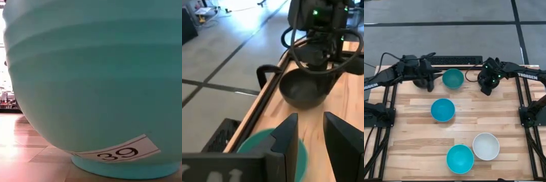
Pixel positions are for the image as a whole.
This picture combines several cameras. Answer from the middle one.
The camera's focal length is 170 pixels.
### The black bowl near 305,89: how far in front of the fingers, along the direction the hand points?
I'd say 0.413m.

